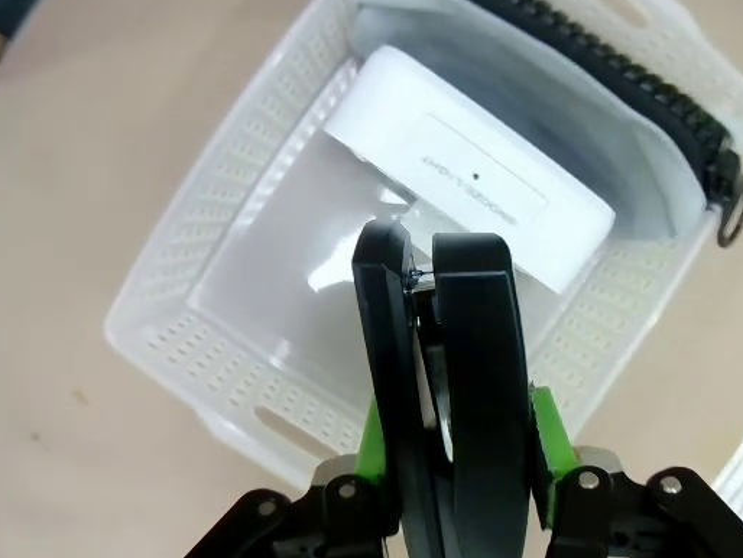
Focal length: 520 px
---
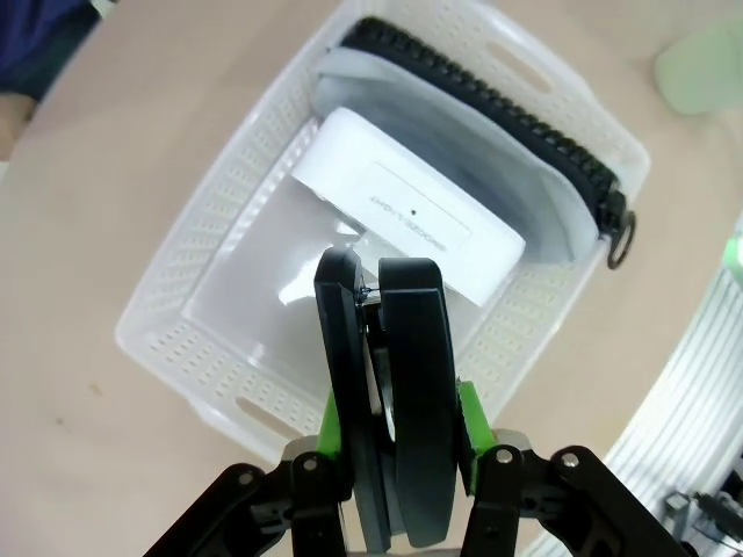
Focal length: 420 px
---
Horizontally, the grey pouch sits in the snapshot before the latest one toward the right.
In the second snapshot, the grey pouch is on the right.
